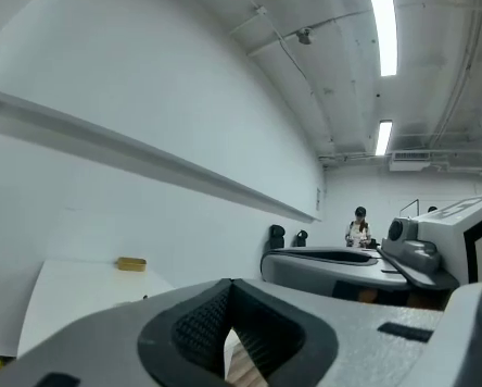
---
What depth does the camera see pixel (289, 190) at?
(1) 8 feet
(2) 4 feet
(1)
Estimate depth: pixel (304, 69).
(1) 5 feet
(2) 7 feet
(2)
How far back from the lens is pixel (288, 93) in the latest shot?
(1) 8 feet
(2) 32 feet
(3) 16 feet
(1)
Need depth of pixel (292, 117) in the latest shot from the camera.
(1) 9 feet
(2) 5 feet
(1)
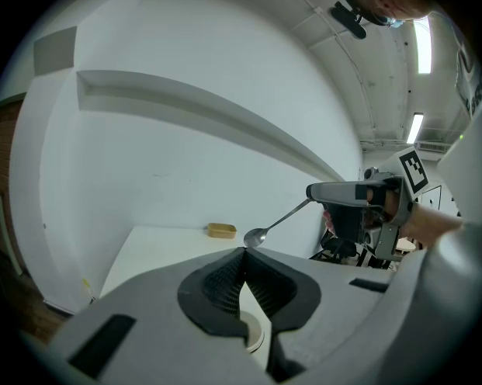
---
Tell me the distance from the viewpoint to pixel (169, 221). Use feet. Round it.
2 feet.
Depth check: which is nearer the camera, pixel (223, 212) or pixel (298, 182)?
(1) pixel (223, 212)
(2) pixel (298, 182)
(1)
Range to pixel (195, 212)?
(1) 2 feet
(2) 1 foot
(1)
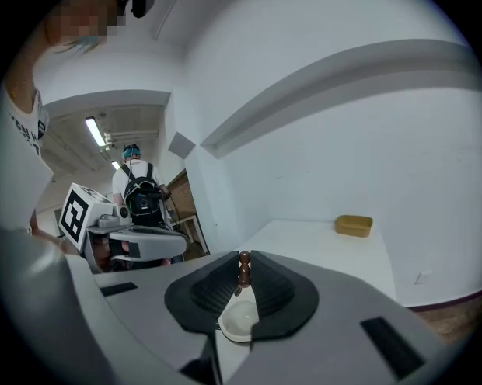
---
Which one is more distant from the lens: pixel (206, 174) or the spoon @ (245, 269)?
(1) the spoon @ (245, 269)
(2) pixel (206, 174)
(2)
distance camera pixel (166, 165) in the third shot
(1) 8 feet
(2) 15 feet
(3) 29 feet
(1)
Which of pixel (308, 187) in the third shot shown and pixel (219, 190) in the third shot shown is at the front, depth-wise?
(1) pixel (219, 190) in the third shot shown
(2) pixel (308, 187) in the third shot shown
(2)
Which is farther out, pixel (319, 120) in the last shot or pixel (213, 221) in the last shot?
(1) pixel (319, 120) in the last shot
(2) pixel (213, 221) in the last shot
(2)
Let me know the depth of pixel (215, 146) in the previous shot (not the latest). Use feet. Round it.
2 feet.
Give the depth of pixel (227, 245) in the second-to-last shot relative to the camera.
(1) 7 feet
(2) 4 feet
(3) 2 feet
(3)
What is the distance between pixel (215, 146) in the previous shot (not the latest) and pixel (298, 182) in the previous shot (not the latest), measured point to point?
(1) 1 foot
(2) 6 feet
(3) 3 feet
(3)
